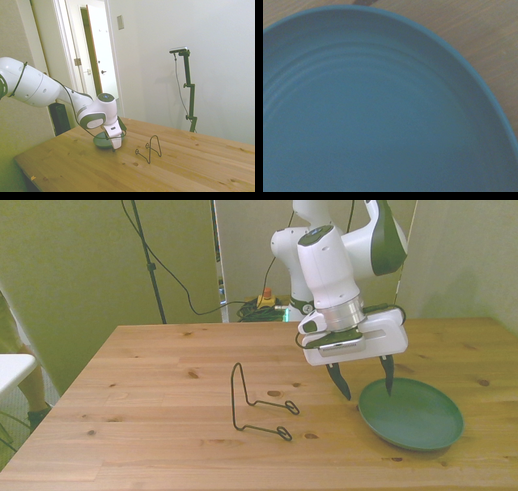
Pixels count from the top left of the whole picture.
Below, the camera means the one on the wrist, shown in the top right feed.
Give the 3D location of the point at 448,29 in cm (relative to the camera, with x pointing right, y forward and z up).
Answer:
(3.0, 17.9, 3.4)

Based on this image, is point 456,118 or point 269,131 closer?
point 456,118

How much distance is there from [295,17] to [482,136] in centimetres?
11.5

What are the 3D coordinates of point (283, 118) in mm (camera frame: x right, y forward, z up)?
(-63, 213, -13)

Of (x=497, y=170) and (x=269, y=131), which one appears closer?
(x=497, y=170)

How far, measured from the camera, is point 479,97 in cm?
15.1

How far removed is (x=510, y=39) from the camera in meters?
0.165

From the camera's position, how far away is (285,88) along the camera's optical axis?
212 millimetres

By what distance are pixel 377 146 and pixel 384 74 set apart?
0.038 m

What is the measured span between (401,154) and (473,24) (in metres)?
0.075

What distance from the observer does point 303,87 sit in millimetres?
208

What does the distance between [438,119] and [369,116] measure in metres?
0.039

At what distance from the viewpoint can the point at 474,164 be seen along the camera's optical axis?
15.8 cm

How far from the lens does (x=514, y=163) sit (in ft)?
0.459

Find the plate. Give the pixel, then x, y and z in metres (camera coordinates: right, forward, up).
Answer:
[372,139], at (-0.010, 0.186, -0.023)

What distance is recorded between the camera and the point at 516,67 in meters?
0.162

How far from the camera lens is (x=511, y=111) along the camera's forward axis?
161 mm
